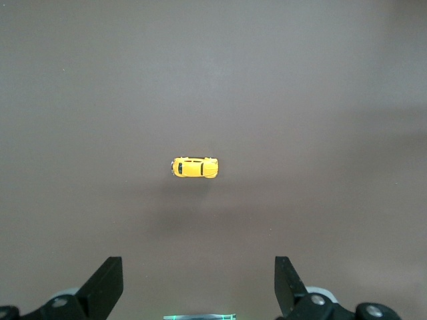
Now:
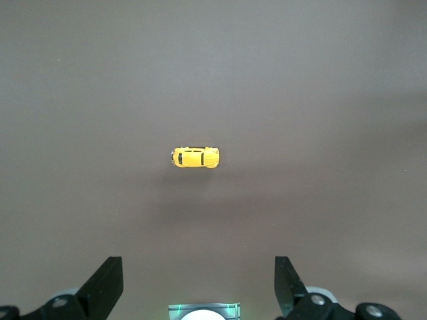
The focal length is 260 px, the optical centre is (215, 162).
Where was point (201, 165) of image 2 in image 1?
[200, 175]
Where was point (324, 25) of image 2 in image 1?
[320, 44]
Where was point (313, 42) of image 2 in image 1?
[310, 59]
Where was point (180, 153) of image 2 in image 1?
[180, 163]
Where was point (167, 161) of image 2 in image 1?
[166, 170]
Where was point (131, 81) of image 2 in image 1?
[134, 91]
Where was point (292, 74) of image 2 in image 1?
[290, 89]
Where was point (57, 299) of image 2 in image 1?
on the gripper
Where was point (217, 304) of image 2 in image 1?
[213, 315]
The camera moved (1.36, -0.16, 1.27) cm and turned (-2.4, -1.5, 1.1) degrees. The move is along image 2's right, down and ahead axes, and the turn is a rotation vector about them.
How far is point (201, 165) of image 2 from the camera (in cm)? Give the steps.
In image 1: (200, 175)
Lens distortion: small
Without the rotation = (200, 175) rotated by (2.4, 1.5, -1.1) degrees = (207, 164)
Parallax in x = 207 - 201 = 6 px, too small to triangulate
Estimated depth: about 58.4 cm
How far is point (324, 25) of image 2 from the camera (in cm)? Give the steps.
In image 1: (320, 44)
Lens distortion: small
Without the rotation = (320, 44) rotated by (2.4, 1.5, -1.1) degrees = (328, 27)
Parallax in x = 328 - 324 = 4 px, too small to triangulate
Estimated depth: about 55.2 cm
